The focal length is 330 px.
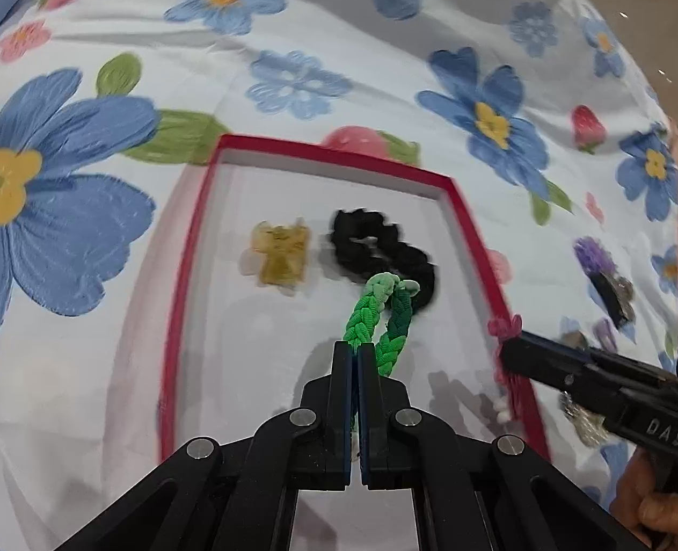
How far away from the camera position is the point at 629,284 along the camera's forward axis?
345 mm

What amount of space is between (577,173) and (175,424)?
74.4 centimetres

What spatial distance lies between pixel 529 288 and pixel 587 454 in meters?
0.179

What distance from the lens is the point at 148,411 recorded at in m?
0.138

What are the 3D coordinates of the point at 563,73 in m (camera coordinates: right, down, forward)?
(0.419, -0.379, 0.429)

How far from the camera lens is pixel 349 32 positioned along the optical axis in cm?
34.9

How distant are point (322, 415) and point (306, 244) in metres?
0.141

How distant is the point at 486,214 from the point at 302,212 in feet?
0.660

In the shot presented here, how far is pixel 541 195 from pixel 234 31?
18.62 inches

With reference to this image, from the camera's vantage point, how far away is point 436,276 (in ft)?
0.771

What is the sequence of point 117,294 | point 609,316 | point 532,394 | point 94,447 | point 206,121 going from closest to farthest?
point 94,447, point 117,294, point 532,394, point 206,121, point 609,316

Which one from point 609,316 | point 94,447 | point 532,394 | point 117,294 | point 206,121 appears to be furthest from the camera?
point 609,316

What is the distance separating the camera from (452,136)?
0.372 meters

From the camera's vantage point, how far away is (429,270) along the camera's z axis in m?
0.231

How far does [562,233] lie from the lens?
1.285ft

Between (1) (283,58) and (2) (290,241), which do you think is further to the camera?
(1) (283,58)

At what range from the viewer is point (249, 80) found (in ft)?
0.972

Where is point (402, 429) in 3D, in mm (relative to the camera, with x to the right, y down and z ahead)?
(15, 38, 74)

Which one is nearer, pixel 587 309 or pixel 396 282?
pixel 396 282

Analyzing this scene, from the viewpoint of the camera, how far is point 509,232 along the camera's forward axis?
1.064ft

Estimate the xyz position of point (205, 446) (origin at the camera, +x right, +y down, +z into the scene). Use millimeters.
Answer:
(-32, 41, 67)

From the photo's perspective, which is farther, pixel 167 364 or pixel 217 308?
pixel 217 308

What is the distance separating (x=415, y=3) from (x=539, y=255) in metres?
0.373
